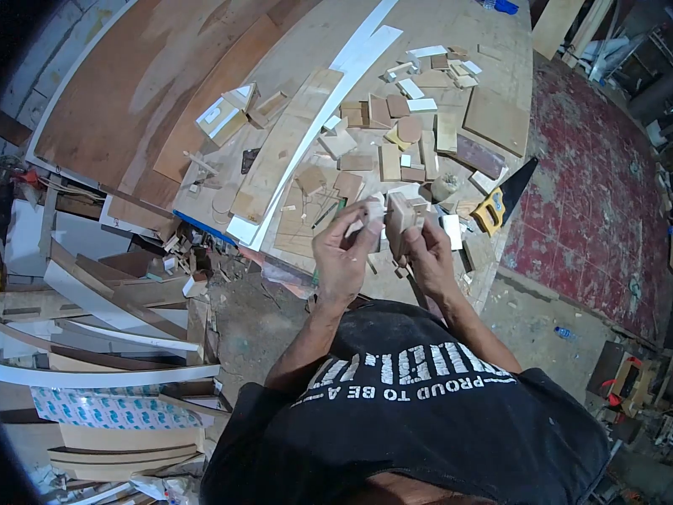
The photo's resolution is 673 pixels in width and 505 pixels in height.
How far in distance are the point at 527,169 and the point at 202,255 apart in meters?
1.805

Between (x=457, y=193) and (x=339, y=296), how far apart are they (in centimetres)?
59.1

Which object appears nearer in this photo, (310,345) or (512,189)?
(310,345)

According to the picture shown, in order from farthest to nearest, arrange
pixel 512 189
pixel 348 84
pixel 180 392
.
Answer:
1. pixel 180 392
2. pixel 348 84
3. pixel 512 189

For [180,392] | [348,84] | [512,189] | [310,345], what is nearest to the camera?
[310,345]

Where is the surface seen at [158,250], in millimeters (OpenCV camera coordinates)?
(-1119, -20, 1339)

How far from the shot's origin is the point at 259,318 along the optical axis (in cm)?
151.1

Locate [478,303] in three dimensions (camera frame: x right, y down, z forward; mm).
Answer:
(430, 153, 693)

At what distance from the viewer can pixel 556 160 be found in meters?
1.246

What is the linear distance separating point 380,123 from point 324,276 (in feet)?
2.118

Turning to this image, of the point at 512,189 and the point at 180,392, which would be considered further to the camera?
the point at 180,392

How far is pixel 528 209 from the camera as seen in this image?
126.5 centimetres

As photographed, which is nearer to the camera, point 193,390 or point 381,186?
point 381,186

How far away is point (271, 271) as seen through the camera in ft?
2.717

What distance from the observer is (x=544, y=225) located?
1246 mm

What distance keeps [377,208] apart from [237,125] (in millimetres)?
733

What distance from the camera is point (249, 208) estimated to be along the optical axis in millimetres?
753

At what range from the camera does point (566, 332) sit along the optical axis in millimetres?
1227

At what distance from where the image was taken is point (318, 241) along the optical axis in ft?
1.074

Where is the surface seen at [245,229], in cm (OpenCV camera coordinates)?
(-27.9, -7.2, 76.0)

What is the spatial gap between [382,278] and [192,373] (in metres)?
1.428

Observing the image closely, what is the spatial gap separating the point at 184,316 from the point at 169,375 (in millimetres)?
462

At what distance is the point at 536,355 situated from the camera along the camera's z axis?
129.5 cm
